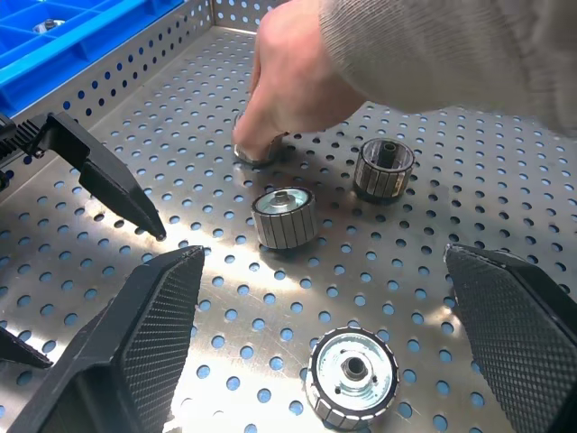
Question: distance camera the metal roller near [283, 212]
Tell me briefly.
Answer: Looks like 7.7 in.

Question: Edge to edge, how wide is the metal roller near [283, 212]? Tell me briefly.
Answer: 1.4 in or so.

